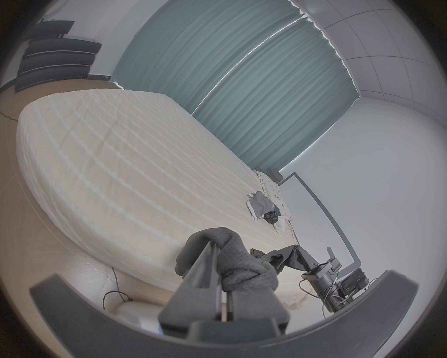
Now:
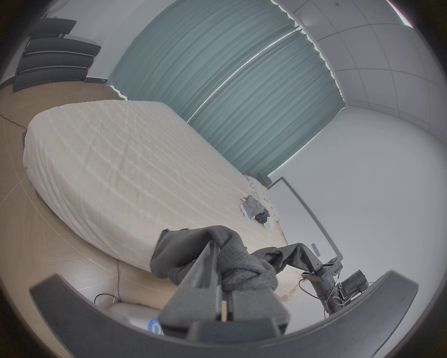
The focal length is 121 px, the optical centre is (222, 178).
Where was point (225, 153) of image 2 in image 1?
[233, 147]
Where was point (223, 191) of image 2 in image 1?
[226, 185]
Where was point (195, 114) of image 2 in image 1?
[200, 107]
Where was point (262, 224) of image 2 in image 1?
[272, 224]
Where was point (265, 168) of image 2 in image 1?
[276, 162]
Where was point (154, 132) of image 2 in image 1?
[148, 119]
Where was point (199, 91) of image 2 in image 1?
[203, 82]
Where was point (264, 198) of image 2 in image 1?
[275, 195]
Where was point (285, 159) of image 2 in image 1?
[297, 153]
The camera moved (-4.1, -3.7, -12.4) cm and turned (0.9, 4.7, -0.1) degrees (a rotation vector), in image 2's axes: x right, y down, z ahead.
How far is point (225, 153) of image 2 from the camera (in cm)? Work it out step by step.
In image 1: (233, 147)
Lens distortion: small
Corrected for the turn = (233, 147) rotated by (-0.9, -4.7, 0.1) degrees = (223, 149)
Shift in y = 149 - 153 = -4 px, too small to triangulate
Depth by eye ≈ 201.4 cm
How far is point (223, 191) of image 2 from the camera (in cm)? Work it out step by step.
In image 1: (226, 185)
Lens distortion: small
Corrected for the turn = (226, 185) rotated by (-0.9, -4.7, 0.1) degrees = (216, 187)
Shift in x = 216 - 223 = -7 px, too small to triangulate
Depth by eye ≈ 89.8 cm
